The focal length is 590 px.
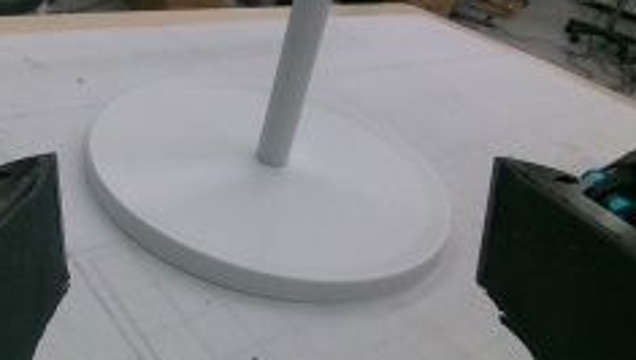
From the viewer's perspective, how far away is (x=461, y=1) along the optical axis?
3.818 metres

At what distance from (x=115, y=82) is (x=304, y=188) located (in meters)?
0.170

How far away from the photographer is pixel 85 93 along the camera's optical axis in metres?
0.376

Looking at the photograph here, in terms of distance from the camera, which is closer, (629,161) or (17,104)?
(17,104)

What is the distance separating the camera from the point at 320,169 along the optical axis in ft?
1.151

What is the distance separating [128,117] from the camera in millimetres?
339

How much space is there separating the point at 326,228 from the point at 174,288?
8.5cm

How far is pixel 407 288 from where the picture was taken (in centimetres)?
29.5

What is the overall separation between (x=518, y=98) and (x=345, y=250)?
1.180ft

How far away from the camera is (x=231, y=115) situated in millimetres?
378

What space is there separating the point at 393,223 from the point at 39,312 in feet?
0.832

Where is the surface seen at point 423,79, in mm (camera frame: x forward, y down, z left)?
(565, -93, -95)

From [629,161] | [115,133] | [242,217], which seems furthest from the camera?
[629,161]

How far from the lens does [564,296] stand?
9.0 centimetres

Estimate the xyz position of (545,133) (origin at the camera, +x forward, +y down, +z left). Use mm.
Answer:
(524, -39, -185)

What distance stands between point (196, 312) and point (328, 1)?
16.3 cm

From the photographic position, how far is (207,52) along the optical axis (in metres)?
0.490

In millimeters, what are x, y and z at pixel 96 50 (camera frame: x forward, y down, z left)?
(440, -103, 175)

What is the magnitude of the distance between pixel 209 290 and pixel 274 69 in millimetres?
279

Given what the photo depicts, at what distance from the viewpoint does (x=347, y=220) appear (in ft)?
1.023

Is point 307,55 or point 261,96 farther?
point 261,96

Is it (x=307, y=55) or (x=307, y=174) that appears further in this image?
(x=307, y=174)

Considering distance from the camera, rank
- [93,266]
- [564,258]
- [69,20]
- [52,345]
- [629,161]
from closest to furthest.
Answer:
[564,258], [52,345], [93,266], [629,161], [69,20]
